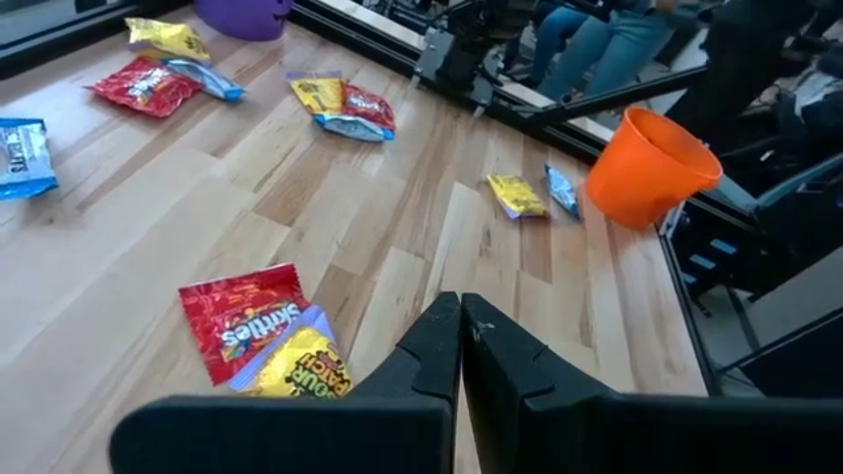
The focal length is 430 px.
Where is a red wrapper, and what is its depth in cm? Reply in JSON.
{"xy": [241, 308], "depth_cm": 30.1}
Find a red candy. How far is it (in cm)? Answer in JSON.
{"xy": [145, 86], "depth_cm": 41.0}
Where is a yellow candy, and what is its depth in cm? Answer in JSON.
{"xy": [160, 40], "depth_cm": 44.9}
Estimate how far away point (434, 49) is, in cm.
69.8
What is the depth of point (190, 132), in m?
0.407
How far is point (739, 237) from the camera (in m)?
0.717
